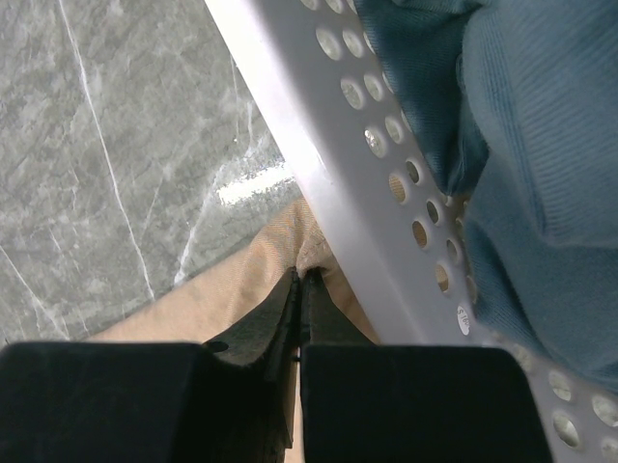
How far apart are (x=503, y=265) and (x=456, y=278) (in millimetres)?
11

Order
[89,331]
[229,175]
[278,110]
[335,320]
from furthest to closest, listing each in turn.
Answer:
[89,331] → [229,175] → [335,320] → [278,110]

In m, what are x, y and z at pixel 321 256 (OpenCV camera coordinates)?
(0.002, 0.010, 0.140)

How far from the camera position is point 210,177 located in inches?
7.42

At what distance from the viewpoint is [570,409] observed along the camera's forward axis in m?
0.093

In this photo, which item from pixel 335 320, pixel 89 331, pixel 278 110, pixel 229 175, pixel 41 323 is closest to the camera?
pixel 278 110

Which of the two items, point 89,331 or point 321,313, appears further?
point 89,331

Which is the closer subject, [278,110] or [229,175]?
[278,110]

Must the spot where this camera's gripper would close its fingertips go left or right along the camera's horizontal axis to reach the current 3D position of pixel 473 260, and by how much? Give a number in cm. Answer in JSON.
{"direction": "right", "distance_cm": 4.4}

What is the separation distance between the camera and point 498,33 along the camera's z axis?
0.064 m

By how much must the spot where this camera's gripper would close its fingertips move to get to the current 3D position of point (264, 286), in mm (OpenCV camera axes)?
(-20, 10, 38)

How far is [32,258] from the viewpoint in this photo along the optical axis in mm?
272

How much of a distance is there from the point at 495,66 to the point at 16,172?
0.293 m

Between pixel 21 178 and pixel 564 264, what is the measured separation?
0.990 ft

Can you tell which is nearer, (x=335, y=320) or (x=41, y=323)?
(x=335, y=320)

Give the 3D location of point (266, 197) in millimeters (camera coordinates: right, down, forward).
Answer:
(-24, -15, 180)

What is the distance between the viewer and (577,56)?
3.4cm

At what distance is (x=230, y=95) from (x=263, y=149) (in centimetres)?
2.8

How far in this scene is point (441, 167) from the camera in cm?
9.9

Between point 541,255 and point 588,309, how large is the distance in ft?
0.043

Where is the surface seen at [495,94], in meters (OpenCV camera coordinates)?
(0.030, -0.023, 0.064)

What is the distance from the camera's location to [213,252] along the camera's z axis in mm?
203

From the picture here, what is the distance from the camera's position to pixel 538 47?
3.6 centimetres

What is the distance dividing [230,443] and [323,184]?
43 mm

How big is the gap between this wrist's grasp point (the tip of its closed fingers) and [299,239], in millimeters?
22

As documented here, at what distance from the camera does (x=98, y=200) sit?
226 millimetres

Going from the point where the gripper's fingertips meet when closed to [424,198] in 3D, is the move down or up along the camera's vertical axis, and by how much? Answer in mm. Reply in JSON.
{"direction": "up", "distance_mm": 26}
